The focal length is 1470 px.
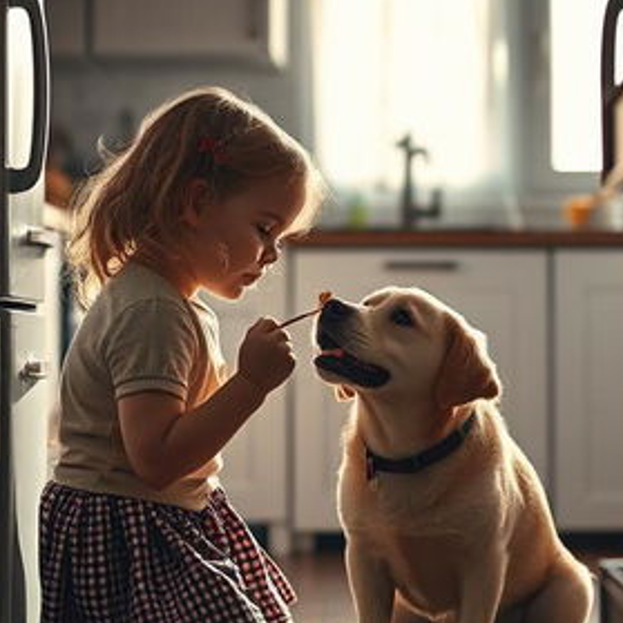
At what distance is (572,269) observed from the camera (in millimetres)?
4511

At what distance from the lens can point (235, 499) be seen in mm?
4442

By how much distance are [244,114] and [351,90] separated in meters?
2.83

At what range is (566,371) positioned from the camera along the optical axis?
14.8 ft

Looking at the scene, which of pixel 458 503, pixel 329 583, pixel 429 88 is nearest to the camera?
pixel 458 503

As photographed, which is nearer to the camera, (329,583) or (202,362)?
(202,362)

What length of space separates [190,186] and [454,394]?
0.57 m

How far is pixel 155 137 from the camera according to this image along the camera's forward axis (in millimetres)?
2461

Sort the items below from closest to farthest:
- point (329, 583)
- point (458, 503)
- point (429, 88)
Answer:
point (458, 503)
point (329, 583)
point (429, 88)

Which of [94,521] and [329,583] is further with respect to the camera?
[329,583]

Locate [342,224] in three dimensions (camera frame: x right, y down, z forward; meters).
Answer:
(0.11, -0.30, 5.16)

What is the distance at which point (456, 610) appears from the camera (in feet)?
7.73

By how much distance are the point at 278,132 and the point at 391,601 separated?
797 mm

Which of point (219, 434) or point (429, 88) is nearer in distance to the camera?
point (219, 434)

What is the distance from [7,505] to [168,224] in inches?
22.2

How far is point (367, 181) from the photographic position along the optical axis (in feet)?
17.2

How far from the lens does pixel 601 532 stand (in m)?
4.62

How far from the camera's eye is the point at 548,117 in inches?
207

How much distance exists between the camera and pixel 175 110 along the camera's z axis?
8.14ft

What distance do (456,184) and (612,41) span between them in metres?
3.31

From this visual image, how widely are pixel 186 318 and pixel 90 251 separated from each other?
29cm

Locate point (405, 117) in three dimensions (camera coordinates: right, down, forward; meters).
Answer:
(0.33, -0.69, 5.25)

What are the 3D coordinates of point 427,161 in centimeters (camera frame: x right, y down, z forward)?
(41, -52, 515)
